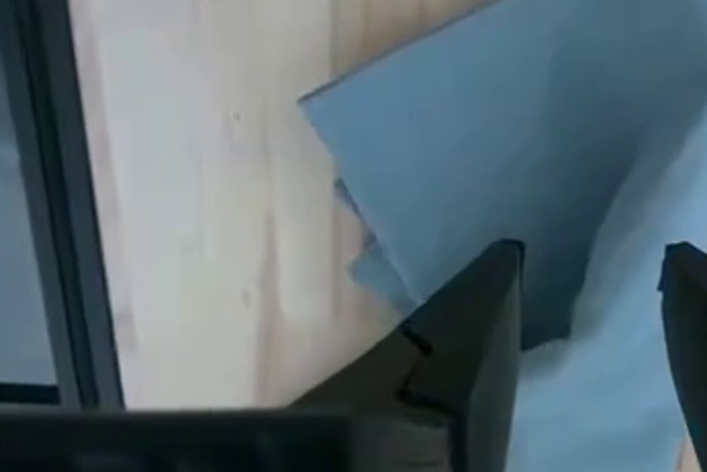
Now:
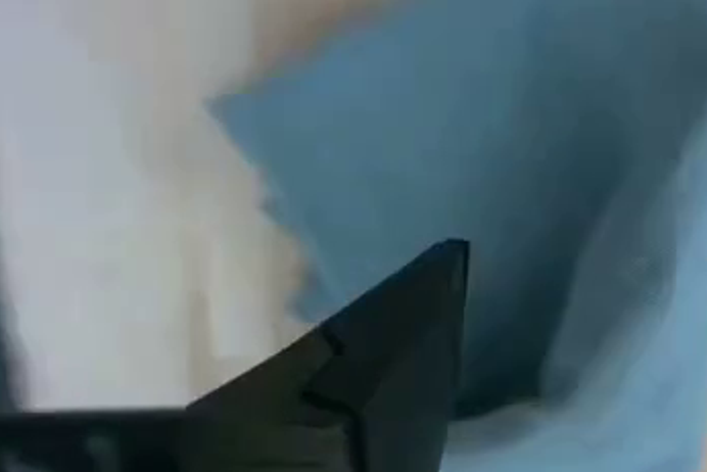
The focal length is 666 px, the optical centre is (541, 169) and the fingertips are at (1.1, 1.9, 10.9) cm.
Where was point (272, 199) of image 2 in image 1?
[341, 179]
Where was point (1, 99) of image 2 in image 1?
[116, 95]
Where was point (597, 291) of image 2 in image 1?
[612, 257]
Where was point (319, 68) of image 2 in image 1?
[385, 74]
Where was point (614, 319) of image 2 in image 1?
[625, 280]
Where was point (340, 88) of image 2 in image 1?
[401, 92]
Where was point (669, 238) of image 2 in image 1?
[667, 217]
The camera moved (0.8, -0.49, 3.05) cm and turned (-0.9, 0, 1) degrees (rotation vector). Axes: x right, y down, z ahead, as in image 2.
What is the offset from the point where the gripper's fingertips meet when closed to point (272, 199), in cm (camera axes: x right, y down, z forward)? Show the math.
In image 1: (341, 179)
Lens distortion: small
Without the rotation = (341, 179) rotated by (0.9, 0, -1) degrees = (341, 172)
Shift in x = 341 - 272 = 69 px
Pixels from centre = 341 - 541 = -200 px
Depth = (focal length * move right - pixels from centre * move ahead) / shift = (666 * 0.8 - (-200) * 3.05) / 69 = (532.8 - (-610)) / 69 = 1142.8 / 69 = 16.6 cm
Right of the camera = (x - centre x) * depth / focal length = (272 - 541) * 16.6 / 666 = -6.7 cm
Down from the camera = (y - centre y) * depth / focal length = (199 - 169) * 16.6 / 666 = 0.7 cm
Offset = (right, down, depth) - fingertips = (-6.7, 0.7, 16.6) - (1.1, 1.9, 10.9) = (-7.8, -1.2, 5.7) cm
If I closed now, would that point be between the fingertips? no
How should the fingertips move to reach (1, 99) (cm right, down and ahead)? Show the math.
In image 1: (116, 95)
Lens distortion: small
Without the rotation = (116, 95) rotated by (0.9, 0, -1) degrees = (114, 92)
Shift in x = 114 - 1 = 113 px
Pixels from centre = 114 - 541 = -427 px
Depth = (focal length * move right - pixels from centre * move ahead) / shift = (666 * 0.8 - (-427) * 3.05) / 113 = (532.8 - (-1302.35)) / 113 = 1835.15 / 113 = 16.2 cm
Right of the camera ~ -13.3 cm
Down from the camera ~ -1.7 cm
Offset = (right, down, depth) - fingertips = (-13.3, -1.7, 16.2) - (1.1, 1.9, 10.9) = (-14.4, -3.6, 5.3) cm
If I closed now, would that point be between the fingertips? no
